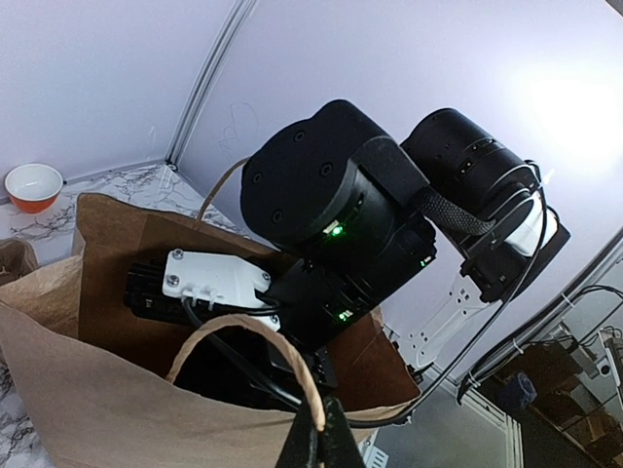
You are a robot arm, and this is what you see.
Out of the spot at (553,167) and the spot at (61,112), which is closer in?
the spot at (61,112)
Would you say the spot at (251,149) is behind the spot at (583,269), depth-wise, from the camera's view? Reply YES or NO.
YES
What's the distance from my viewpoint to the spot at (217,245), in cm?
approx. 22.1 centimeters
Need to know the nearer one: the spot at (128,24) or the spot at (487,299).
the spot at (487,299)
